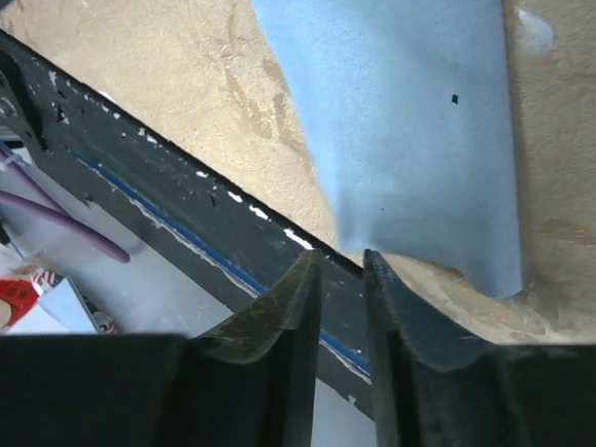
**How far off is the light blue cloth at (380, 22) from the hand's fingertips?**
0.083 metres

